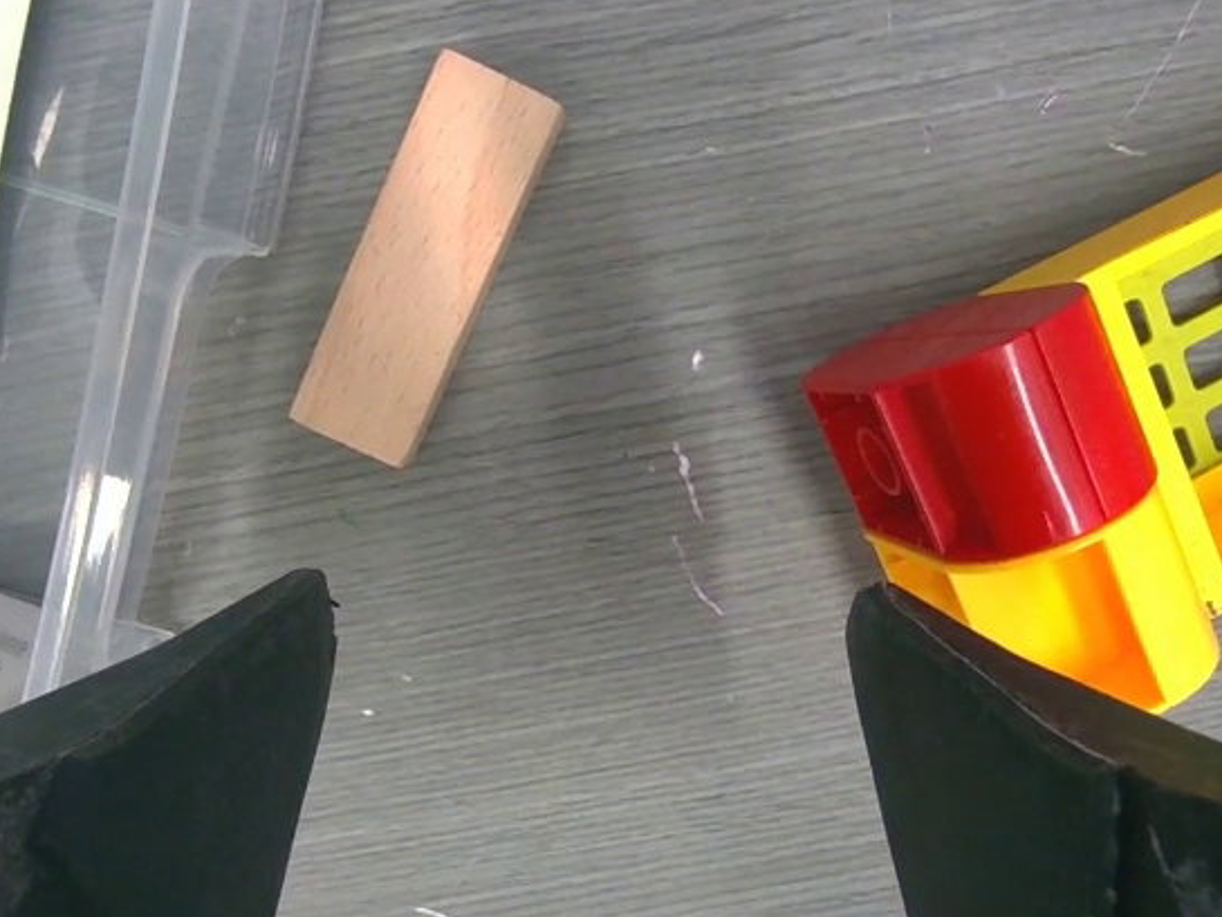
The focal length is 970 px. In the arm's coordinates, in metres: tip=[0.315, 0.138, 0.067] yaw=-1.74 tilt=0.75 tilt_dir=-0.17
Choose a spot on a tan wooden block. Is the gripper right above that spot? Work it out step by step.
Tan wooden block: at (483, 128)
Where the gripper would land: (591, 539)
Offset right in the picture ≈ -0.020 m
Offset up in the picture ≈ 0.080 m
Picture right, in the arm's axes = (cos(yaw), sin(yaw)) = (cos(-1.74), sin(-1.74)) = (-0.168, -0.986)
Picture up, in the arm's axes = (-sin(yaw), cos(yaw)) = (0.986, -0.168)
Move = offset right × picture right + offset up × picture up = -0.020 × (-0.168, -0.986) + 0.080 × (0.986, -0.168) = (0.082, 0.006) m
Goal = tip + move = (0.315, 0.138) + (0.082, 0.006) = (0.397, 0.144) m
Distance to move = √(0.082² + 0.006²) = 0.082 m
Lined up (within 0.02 m)? 0.082 ≥ 0.02, so no
